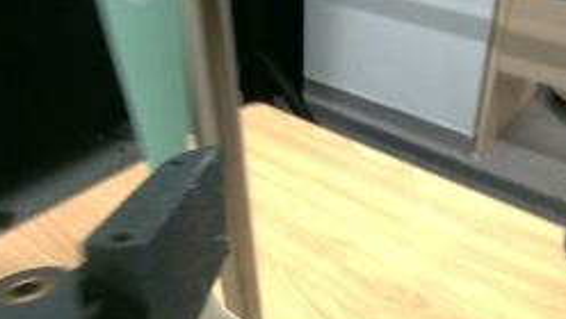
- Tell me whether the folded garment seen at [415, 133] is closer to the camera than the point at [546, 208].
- I can't tell, because I don't see any folded garment.
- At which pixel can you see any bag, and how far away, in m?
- I can't tell, because I don't see any bag.
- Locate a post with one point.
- [220, 76]
